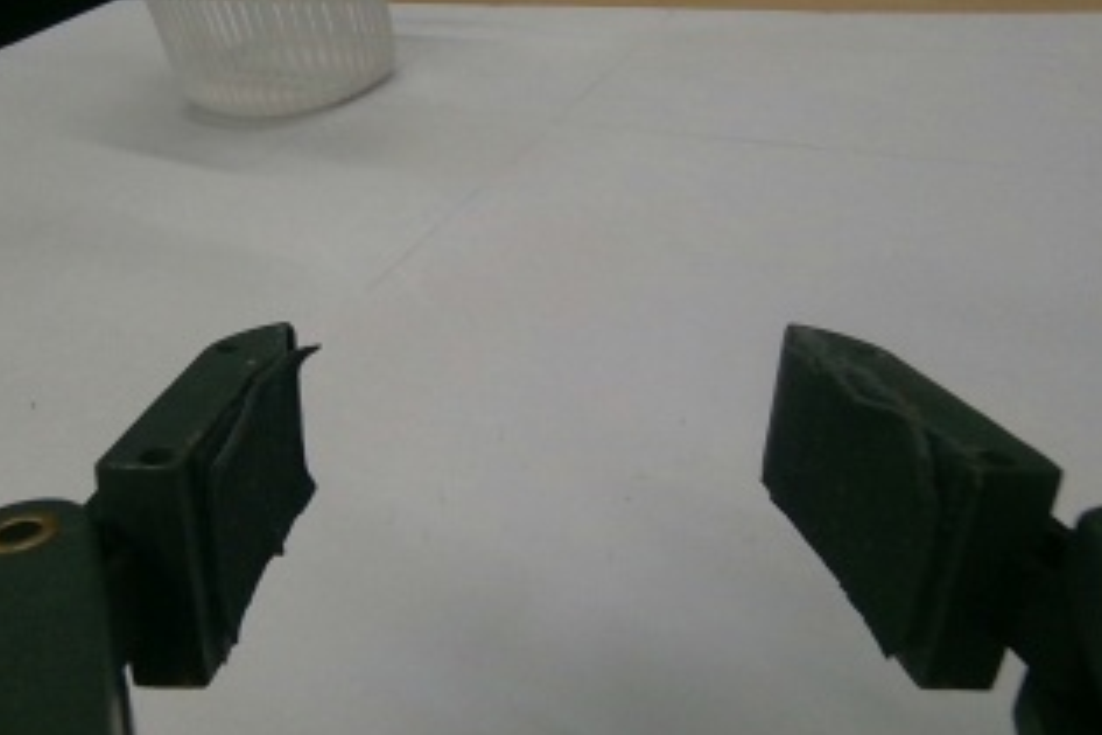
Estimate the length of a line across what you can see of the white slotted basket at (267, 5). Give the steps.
Real size ≈ 11.4 cm
Edge pixels: (159, 26), (390, 26)
Size in pixels = 390 - 159 = 231 px
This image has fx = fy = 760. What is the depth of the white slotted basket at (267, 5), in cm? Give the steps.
Depth = focal length · real size / size in pixels = 760 · 11.4 / 231 = 37.5 cm
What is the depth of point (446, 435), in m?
0.20
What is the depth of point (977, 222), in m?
0.24
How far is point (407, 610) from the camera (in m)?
0.16
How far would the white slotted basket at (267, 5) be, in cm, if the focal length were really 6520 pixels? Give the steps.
Depth = focal length · real size / size in pixels = 6520 · 11.4 / 231 = 321.8 cm
